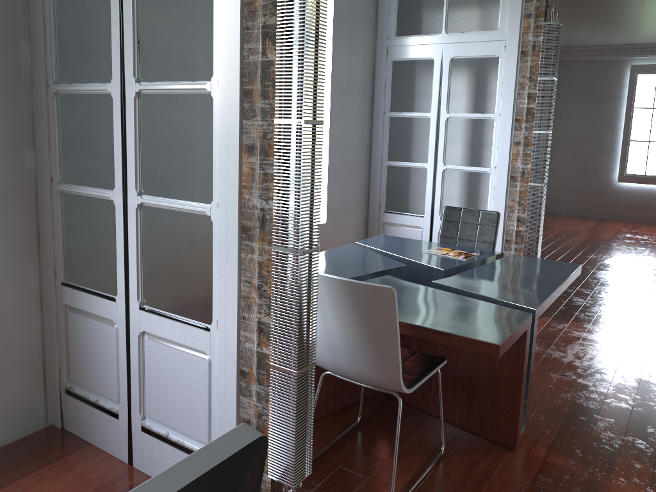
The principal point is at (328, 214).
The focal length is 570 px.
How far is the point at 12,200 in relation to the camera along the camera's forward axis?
253cm

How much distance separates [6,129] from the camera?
248 cm

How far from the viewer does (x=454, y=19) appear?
4.96m

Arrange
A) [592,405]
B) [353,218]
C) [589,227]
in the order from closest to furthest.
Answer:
[592,405], [353,218], [589,227]

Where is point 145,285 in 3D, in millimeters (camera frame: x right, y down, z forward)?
(-736, 286, 2281)

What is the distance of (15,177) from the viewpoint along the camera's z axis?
2533mm

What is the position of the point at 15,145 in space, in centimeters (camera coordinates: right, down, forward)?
(-139, -31, 252)

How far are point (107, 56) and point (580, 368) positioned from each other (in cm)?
327

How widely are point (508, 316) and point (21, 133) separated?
2.33 metres

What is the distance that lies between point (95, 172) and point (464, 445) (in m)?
2.09

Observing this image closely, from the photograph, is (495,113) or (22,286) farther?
(495,113)

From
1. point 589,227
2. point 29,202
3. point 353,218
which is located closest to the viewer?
point 29,202

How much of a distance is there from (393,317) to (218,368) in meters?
0.66

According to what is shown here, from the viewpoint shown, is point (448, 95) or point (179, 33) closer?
point (179, 33)

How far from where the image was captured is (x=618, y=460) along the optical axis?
8.57ft

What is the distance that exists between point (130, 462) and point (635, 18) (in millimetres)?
7869

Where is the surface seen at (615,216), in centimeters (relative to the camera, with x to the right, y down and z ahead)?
(509, 5, 1004)

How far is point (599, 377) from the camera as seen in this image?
3503 mm

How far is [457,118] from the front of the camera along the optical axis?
5.05m

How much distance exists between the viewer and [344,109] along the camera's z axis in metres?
4.73

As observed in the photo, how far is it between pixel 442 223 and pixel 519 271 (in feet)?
3.05

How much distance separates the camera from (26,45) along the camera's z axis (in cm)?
251
